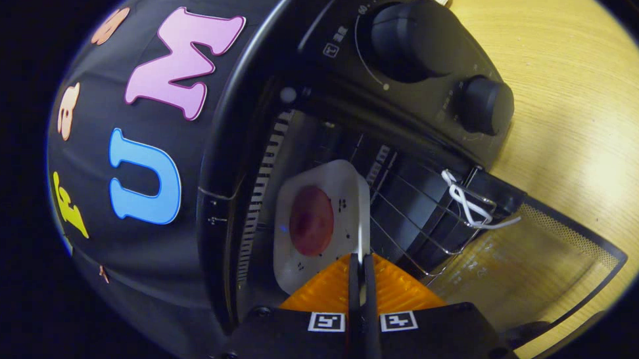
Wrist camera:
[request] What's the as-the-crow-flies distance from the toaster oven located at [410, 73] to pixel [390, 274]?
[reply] 11.7 centimetres
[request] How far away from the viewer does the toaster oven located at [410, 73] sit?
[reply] 6.7 centimetres
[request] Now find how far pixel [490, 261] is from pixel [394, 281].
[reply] 11.0 centimetres
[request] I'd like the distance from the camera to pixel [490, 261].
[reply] 12.9 centimetres
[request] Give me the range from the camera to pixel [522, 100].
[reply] 11.7 centimetres
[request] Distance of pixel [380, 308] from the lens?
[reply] 7.7 centimetres
